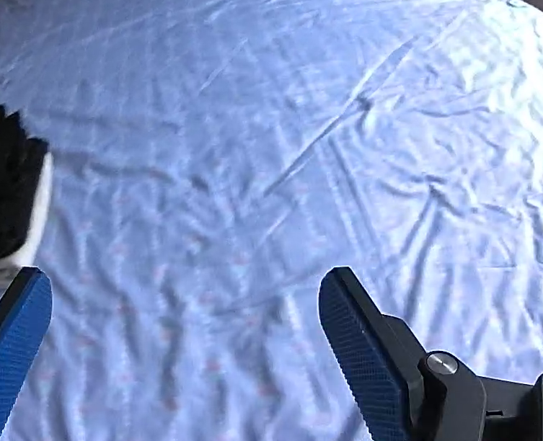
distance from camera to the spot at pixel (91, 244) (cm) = 59.2
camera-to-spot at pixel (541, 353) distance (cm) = 49.7
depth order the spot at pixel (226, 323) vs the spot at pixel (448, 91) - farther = spot at pixel (448, 91)
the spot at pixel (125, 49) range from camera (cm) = 89.8
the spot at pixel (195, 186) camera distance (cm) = 65.5
